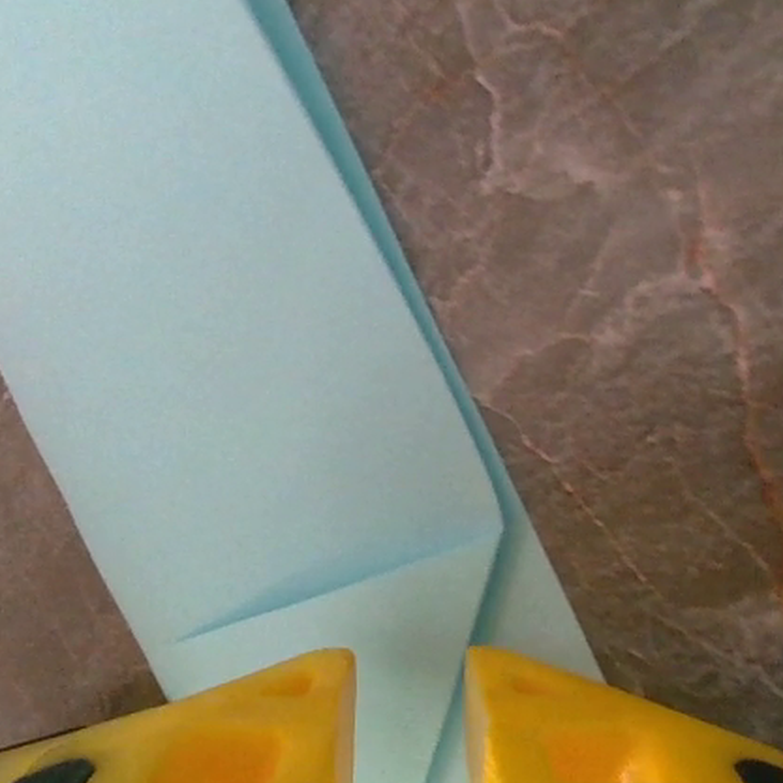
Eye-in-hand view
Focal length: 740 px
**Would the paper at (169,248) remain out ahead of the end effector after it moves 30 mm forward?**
yes

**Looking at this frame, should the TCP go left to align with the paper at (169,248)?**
yes

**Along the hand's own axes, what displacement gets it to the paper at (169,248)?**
left 38 mm, up 44 mm, forward 46 mm

